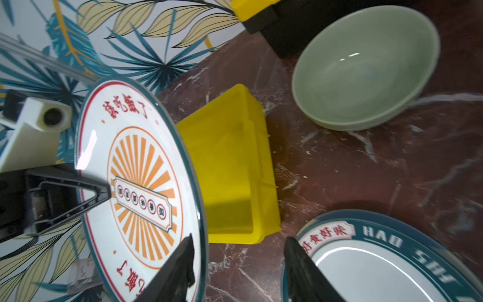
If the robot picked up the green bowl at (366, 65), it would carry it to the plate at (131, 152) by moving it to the left in the frame.
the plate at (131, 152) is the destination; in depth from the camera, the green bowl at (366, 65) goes closer
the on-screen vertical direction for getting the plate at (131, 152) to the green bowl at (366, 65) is up
